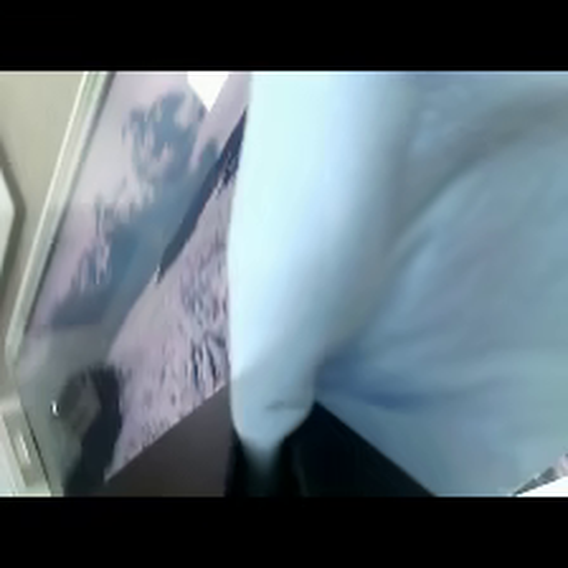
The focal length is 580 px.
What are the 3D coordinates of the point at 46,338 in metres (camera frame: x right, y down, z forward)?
(-0.417, 0.050, 1.200)

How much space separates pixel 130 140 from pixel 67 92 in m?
0.244

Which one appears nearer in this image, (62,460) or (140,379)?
(140,379)

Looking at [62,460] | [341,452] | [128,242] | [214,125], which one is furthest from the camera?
[62,460]

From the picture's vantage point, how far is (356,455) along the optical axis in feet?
0.398

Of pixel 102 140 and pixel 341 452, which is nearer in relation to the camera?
pixel 341 452

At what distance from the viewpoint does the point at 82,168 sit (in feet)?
3.236

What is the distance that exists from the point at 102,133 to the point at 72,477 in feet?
2.214

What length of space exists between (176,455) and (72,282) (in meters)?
1.007

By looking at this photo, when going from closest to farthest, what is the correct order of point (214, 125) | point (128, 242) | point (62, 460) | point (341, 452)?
point (341, 452) → point (214, 125) → point (128, 242) → point (62, 460)

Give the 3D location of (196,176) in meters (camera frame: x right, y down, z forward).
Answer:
(-0.067, -0.173, 0.731)

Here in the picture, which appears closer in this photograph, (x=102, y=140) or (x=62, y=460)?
(x=102, y=140)

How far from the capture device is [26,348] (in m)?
1.296

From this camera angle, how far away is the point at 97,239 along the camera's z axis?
96.8 cm

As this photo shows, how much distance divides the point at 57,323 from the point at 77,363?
10.8 centimetres

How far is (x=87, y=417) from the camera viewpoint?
108.5 centimetres

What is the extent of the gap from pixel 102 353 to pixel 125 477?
3.052ft

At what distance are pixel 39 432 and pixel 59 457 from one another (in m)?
0.108

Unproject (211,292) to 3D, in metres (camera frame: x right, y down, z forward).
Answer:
(-0.049, -0.028, 0.747)

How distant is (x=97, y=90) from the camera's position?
2.992ft

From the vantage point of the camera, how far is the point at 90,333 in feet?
3.401

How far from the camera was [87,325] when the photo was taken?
40.94 inches

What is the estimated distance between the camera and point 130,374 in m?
0.940
